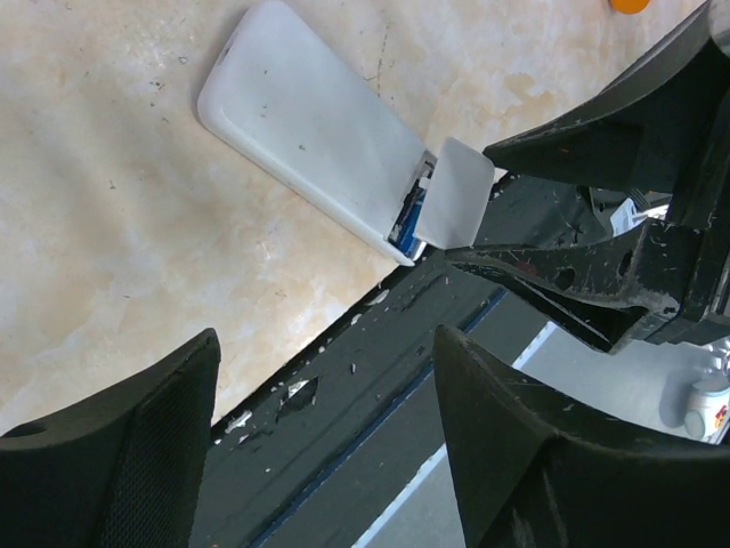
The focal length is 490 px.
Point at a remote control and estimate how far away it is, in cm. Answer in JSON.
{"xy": [313, 127], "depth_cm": 19.6}
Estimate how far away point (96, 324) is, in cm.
17.9
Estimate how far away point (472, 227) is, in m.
0.231
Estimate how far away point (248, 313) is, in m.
0.216
